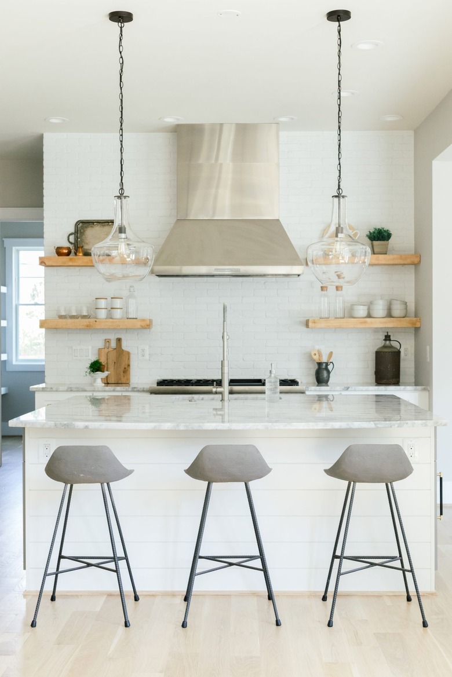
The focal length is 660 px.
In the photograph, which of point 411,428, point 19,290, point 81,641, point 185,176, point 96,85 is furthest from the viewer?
point 19,290

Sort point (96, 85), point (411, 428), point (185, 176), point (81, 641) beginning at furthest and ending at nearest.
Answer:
point (185, 176) > point (96, 85) > point (411, 428) > point (81, 641)

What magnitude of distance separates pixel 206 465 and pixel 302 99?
9.87 feet

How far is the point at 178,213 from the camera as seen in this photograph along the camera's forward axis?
5.50 meters

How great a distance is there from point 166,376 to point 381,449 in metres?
2.91

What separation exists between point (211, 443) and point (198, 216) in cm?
255

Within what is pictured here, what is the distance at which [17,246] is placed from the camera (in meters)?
8.17

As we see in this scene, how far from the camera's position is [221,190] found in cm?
544

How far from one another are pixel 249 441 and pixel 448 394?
7.73ft

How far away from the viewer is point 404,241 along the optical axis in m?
5.68

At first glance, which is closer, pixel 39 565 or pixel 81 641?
pixel 81 641

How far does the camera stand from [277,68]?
424 cm

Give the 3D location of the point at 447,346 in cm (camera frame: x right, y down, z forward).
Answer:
(173, 6, 518)

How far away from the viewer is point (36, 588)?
3434 millimetres

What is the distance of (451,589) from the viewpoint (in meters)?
3.47

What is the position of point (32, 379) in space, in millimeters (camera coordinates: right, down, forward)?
(-2384, 500, 8188)

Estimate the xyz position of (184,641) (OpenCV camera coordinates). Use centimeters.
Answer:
(-18, 133, 291)

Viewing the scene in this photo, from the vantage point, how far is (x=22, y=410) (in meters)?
8.15

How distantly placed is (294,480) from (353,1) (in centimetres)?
246

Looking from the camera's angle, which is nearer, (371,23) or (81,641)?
(81,641)

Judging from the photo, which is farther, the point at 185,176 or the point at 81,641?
the point at 185,176

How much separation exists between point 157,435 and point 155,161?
117 inches

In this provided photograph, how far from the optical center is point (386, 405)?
3.68 metres
